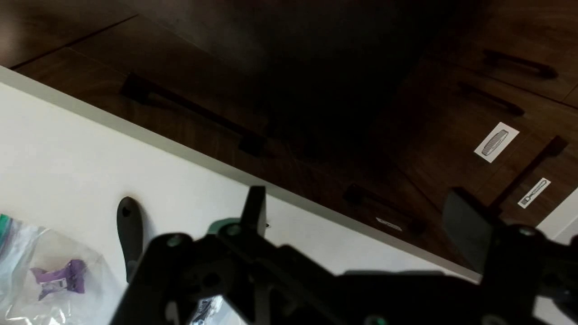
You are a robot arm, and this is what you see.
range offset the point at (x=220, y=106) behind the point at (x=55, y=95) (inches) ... 10
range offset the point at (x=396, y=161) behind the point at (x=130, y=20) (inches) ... 13
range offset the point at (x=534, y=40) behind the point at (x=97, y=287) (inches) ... 15
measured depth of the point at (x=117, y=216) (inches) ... 16
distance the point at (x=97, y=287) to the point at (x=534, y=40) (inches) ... 43
